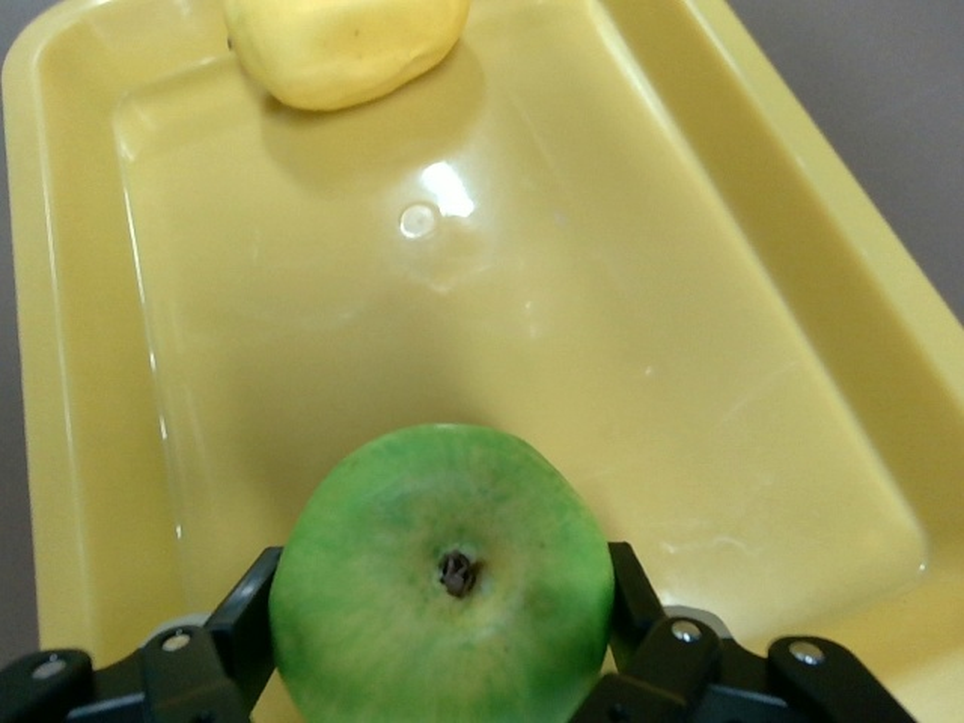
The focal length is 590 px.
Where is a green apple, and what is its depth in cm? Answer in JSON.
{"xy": [443, 583], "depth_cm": 11.0}
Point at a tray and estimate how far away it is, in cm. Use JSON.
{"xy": [594, 244], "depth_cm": 21.5}
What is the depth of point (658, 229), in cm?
21.5
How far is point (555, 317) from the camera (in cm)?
20.5
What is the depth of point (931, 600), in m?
0.156
